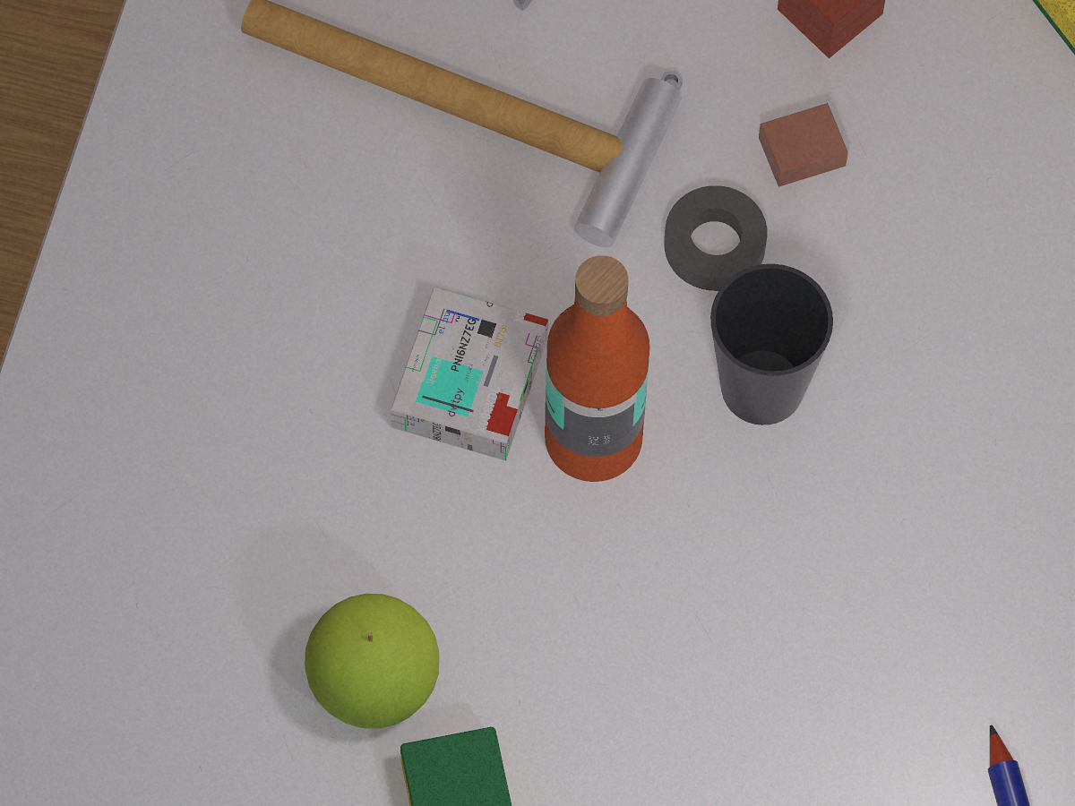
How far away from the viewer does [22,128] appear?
12.598 feet

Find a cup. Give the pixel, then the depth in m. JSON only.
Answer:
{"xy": [769, 339], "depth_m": 2.778}

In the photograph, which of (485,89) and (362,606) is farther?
(485,89)

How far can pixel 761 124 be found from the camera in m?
2.832

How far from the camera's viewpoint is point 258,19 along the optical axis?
2854 millimetres

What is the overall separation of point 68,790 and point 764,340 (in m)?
0.505

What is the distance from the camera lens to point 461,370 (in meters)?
2.756

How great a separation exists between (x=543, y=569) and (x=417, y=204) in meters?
0.256

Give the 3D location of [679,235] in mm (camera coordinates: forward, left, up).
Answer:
(2803, -88, 103)

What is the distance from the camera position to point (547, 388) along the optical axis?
8.804 feet

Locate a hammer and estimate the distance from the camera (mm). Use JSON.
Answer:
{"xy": [493, 109], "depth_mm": 2831}

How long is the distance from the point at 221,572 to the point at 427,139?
0.316 m

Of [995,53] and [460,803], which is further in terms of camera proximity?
[995,53]

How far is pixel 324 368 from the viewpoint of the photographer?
2.787m

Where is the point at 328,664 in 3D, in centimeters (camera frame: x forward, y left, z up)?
(264.4, 12.2, -15.2)

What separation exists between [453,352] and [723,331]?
166 mm

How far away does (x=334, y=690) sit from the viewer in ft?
8.676

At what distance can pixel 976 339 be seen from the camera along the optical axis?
2799mm
